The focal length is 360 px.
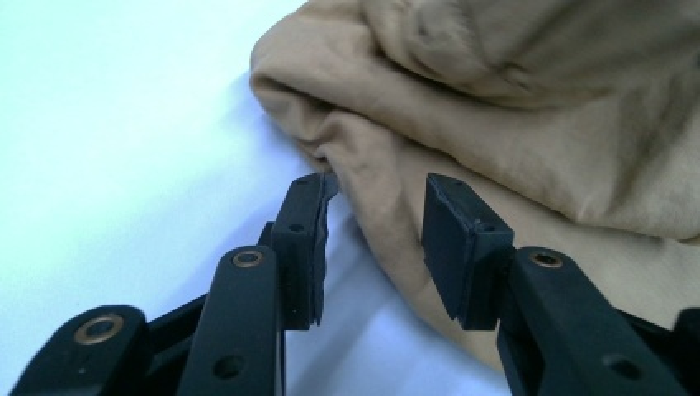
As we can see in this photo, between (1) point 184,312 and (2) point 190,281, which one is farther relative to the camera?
(2) point 190,281

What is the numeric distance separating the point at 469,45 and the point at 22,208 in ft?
0.504

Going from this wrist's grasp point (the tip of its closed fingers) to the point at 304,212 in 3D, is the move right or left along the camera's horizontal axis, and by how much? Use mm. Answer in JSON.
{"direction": "left", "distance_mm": 21}

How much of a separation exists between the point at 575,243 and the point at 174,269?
138 mm

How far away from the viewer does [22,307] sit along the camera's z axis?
10.6 cm

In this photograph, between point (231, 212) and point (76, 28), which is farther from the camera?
point (76, 28)

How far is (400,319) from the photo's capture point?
0.362 feet

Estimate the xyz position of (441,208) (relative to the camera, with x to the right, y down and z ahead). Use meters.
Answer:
(0.023, 0.003, 0.087)

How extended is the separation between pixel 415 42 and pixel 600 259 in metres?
0.099

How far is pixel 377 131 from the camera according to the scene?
120 millimetres

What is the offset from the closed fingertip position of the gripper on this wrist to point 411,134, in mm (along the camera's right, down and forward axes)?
(11, -28, 11)

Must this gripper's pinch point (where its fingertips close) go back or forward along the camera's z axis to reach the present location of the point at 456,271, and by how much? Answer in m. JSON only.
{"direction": "back", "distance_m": 0.034}

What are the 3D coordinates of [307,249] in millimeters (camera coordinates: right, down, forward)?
(-8, 11, 73)

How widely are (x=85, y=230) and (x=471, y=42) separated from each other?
0.138 m

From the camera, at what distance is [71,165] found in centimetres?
12.4

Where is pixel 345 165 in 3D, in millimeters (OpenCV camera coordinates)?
(-1, -10, 112)

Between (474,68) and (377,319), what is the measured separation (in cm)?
8.6

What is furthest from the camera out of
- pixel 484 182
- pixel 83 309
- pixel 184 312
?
pixel 484 182

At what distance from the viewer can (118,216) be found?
0.392ft

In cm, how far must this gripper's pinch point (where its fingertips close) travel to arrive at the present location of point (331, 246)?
1.9

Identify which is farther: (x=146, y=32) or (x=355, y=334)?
(x=146, y=32)

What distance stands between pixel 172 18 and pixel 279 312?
150 mm

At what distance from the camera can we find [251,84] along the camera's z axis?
119 millimetres

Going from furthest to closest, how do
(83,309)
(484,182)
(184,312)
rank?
(484,182) → (83,309) → (184,312)

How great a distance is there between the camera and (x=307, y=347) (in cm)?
11.2

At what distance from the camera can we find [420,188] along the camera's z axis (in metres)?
0.124

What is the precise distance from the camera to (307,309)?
0.075 metres
